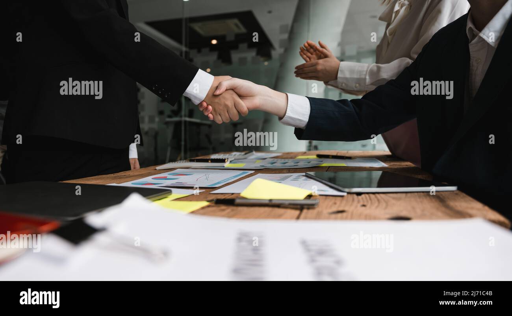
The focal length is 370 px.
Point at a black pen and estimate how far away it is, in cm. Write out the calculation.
Location: (267, 202)
Edges: (210, 201), (318, 202)
Apparent size = sqrt((318 - 210)**2 + (202 - 201)**2) = 108 px
Real size ~ 13.2 cm
Depth = focal length * real size / apparent size = 370 * 13.2 / 108 = 45.2 cm
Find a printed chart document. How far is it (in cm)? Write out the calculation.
Location: (283, 180)
Edges: (212, 191), (345, 193)
Apparent size = sqrt((345 - 212)**2 + (193 - 191)**2) = 133 px
Real size ~ 21.3 cm
Depth = focal length * real size / apparent size = 370 * 21.3 / 133 = 59.3 cm
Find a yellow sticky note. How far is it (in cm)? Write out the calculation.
Location: (273, 190)
Edges: (240, 193), (310, 193)
Apparent size = 310 - 240 = 70 px
Real size ~ 9.3 cm
Depth = focal length * real size / apparent size = 370 * 9.3 / 70 = 49.2 cm
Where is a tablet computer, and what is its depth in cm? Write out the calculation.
Location: (376, 182)
Edges: (305, 174), (456, 188)
Apparent size = sqrt((456 - 305)**2 + (188 - 174)**2) = 152 px
Real size ~ 23.1 cm
Depth = focal length * real size / apparent size = 370 * 23.1 / 152 = 56.2 cm
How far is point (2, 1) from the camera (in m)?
0.87
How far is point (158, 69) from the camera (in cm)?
80.4
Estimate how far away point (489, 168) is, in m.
0.58
